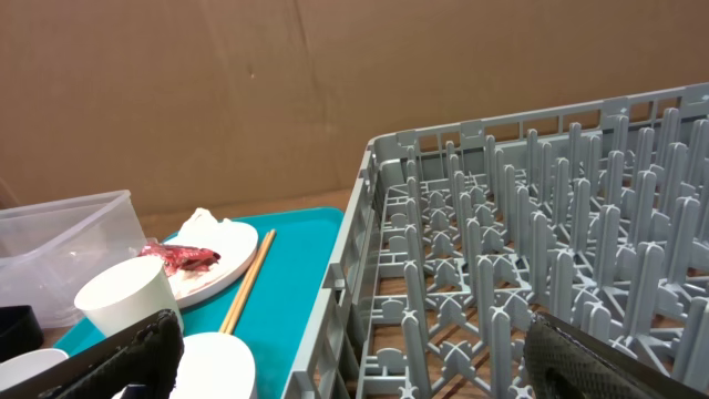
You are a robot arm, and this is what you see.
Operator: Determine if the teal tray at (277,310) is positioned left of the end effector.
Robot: yes
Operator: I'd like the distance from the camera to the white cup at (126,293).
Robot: 33.8 cm
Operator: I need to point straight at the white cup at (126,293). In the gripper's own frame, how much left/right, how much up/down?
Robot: 21.4 cm left, then 15.1 cm down
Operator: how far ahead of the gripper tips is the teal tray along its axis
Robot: 23.1 cm
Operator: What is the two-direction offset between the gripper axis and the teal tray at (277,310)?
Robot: 8.2 cm left, then 20.2 cm down
